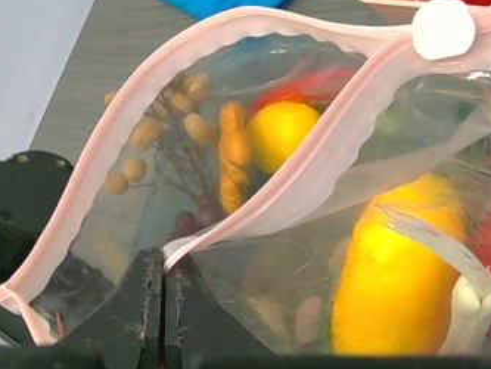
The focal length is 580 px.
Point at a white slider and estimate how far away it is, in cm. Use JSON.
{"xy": [444, 28], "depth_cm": 15.0}
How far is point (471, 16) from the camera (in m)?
0.151
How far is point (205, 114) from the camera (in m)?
0.212
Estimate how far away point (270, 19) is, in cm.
19.7
